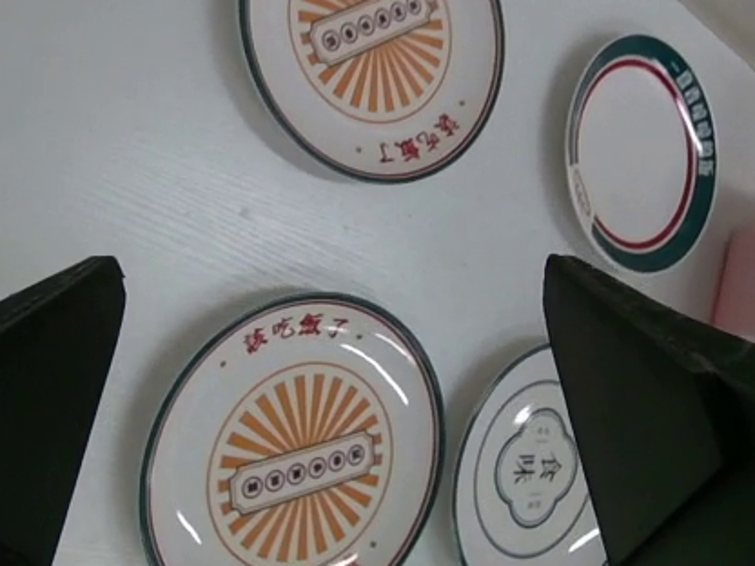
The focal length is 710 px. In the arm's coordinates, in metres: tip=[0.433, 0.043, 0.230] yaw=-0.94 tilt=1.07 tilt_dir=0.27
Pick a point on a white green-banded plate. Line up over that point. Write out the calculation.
White green-banded plate: pixel (637, 138)
Spot straight below the gripper: (98, 257)
Error right in the picture ≈ 0.388 m
Error up in the picture ≈ 0.082 m
Picture right, in the arm's axes = (cos(yaw), sin(yaw)) = (cos(-0.94), sin(-0.94)) = (0.590, -0.808)
Picture up, in the arm's axes = (-sin(yaw), cos(yaw)) = (0.808, 0.590)
Move = error right · picture right + error up · picture up = 0.388 · (0.590, -0.808) + 0.082 · (0.808, 0.590) = (0.295, -0.265) m
Goal = tip + move = (0.433, 0.043) + (0.295, -0.265) = (0.728, -0.222) m
Distance to move = √(0.295² + (-0.265)²) = 0.397 m
Lined up already (within 0.02 m)? 0.397 ≥ 0.02, so no
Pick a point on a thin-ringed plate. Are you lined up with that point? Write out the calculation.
Thin-ringed plate: pixel (369, 6)
Spot straight below the gripper: (98, 257)
Error right in the picture ≈ 0.145 m
Error up in the picture ≈ 0.141 m
Picture right, in the arm's axes = (cos(yaw), sin(yaw)) = (cos(-0.94), sin(-0.94)) = (0.590, -0.808)
Picture up, in the arm's axes = (-sin(yaw), cos(yaw)) = (0.808, 0.590)
Move = error right · picture right + error up · picture up = 0.145 · (0.590, -0.808) + 0.141 · (0.808, 0.590) = (0.199, -0.034) m
Goal = tip + move = (0.433, 0.043) + (0.199, -0.034) = (0.632, 0.009) m
Distance to move = √(0.199² + (-0.034)²) = 0.202 m
Lined up (within 0.02 m)? 0.202 ≥ 0.02, so no
